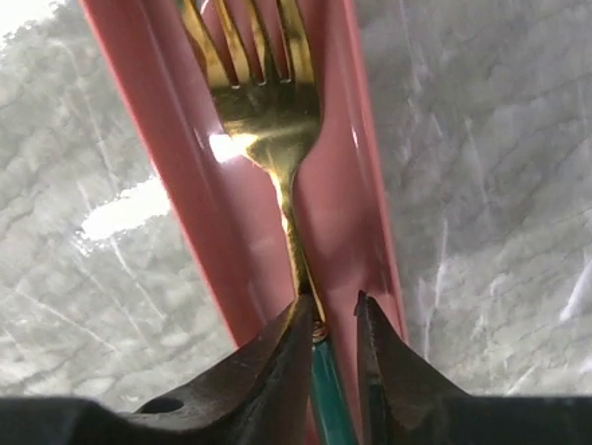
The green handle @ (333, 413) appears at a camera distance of 17.0 cm.
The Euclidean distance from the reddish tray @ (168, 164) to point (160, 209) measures 2.1 cm.
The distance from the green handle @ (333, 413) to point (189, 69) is 11.4 cm.
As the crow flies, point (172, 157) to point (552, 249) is 10.7 cm.
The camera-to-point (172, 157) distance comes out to 13.0 cm.
